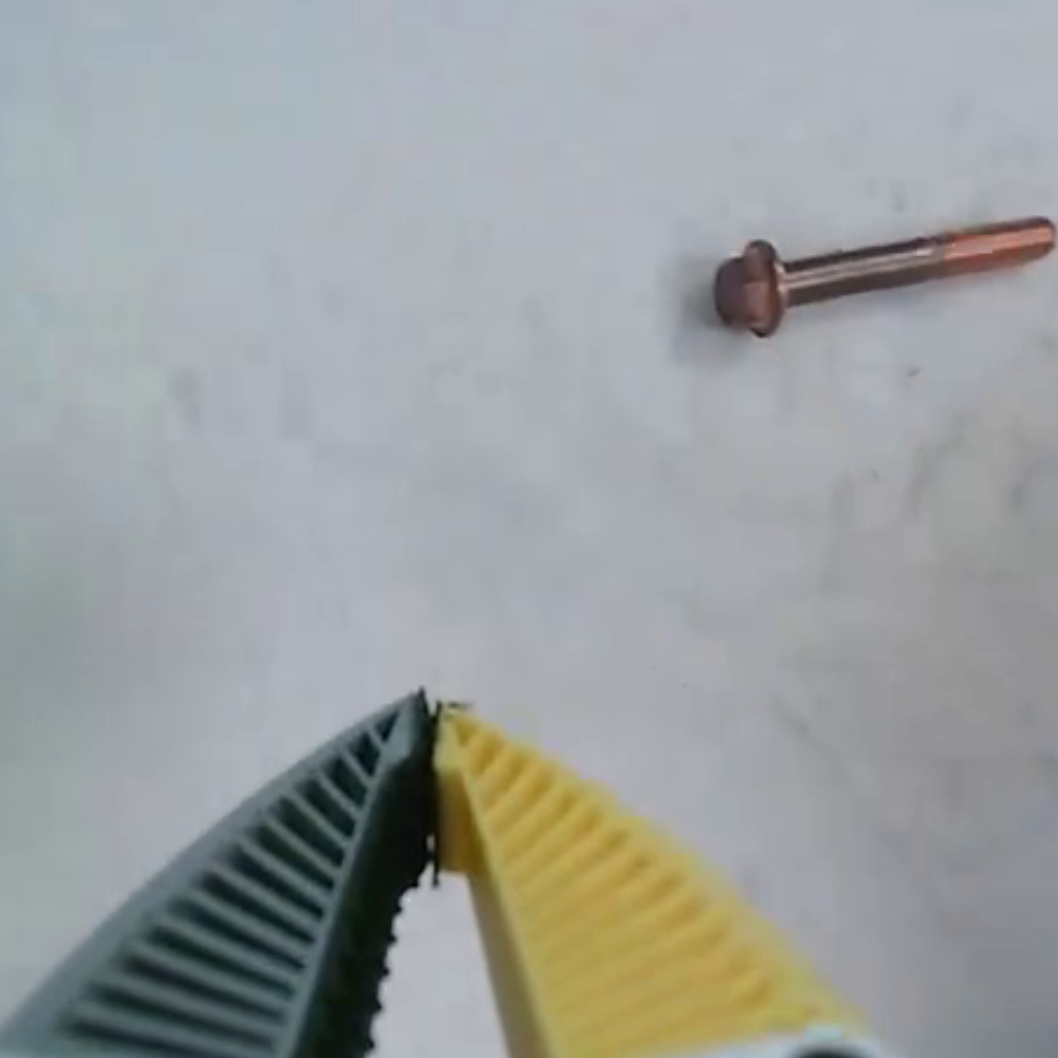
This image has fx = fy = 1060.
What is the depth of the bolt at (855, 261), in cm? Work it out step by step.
Actual span ≈ 6.7 cm
Opposite edges: (713, 302), (993, 223)
Span in pixels = √((993 - 713)² + (302 - 223)²) = 291 px
Depth = focal length × actual span / span in pixels = 1060 × 6.7 / 291 = 24.4 cm
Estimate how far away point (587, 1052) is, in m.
0.080
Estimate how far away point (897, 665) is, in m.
0.225
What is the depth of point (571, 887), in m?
0.098
